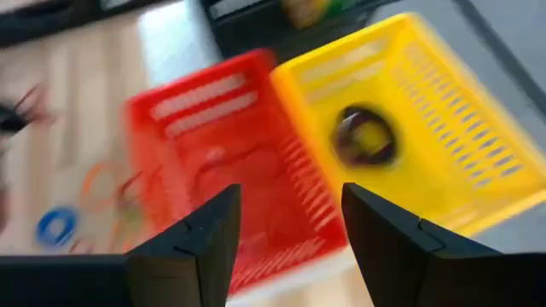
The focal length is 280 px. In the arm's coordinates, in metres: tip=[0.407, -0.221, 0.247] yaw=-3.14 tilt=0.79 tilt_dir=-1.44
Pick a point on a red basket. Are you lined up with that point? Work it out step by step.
Red basket: at (215, 139)
Going straight down, the gripper lands at: (303, 236)
Error right in the image ~ -0.074 m
Error up in the image ~ 0.082 m
Image right, in the arm's axes = (cos(yaw), sin(yaw)) = (cos(-3.14), sin(-3.14)) = (-1.000, -0.002)
Image up, in the arm's axes = (-sin(yaw), cos(yaw)) = (0.002, -1.000)
Move = error right * image right + error up * image up = -0.074 * (-1.000, -0.002) + 0.082 * (0.002, -1.000) = (0.074, -0.082) m
New position = tip + move = (0.407, -0.221) + (0.074, -0.082) = (0.481, -0.303) m
Length of the move = sqrt(0.074**2 + (-0.082)**2) = 0.110 m
Lined up (within 0.02 m)? 0.110 >= 0.02, so no
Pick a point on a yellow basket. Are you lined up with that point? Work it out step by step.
Yellow basket: at (463, 176)
Going straight down, the gripper lands at: (303, 236)
Error right in the image ~ 0.124 m
Error up in the image ~ 0.043 m
Image right, in the arm's axes = (cos(yaw), sin(yaw)) = (cos(-3.14), sin(-3.14)) = (-1.000, -0.002)
Image up, in the arm's axes = (-sin(yaw), cos(yaw)) = (0.002, -1.000)
Move = error right * image right + error up * image up = 0.124 * (-1.000, -0.002) + 0.043 * (0.002, -1.000) = (-0.124, -0.043) m
New position = tip + move = (0.407, -0.221) + (-0.124, -0.043) = (0.283, -0.264) m
Length of the move = sqrt((-0.124)**2 + (-0.043)**2) = 0.131 m
Lined up (within 0.02 m)? 0.131 >= 0.02, so no
